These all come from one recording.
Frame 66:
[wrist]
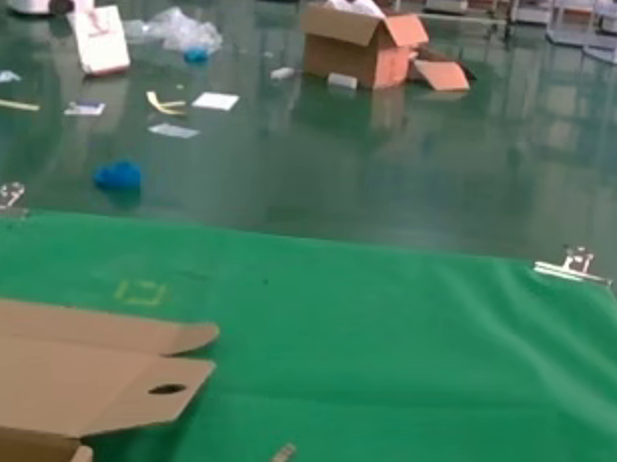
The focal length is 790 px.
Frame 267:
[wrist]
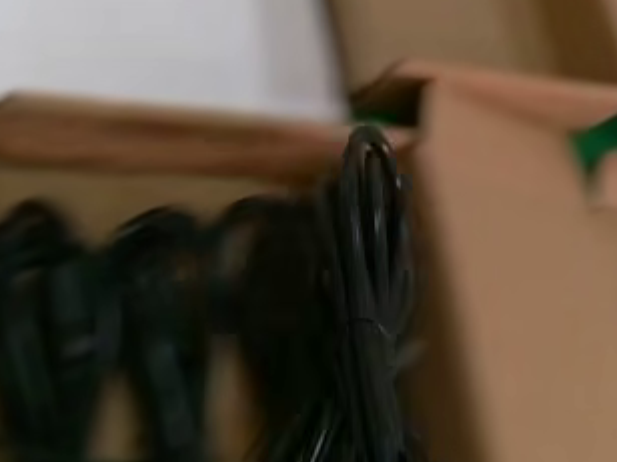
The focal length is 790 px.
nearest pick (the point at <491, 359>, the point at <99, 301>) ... the point at <99, 301>
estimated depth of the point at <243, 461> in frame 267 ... 0.31 meters
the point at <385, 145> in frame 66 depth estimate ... 3.57 meters
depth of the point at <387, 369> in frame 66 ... 0.61 meters
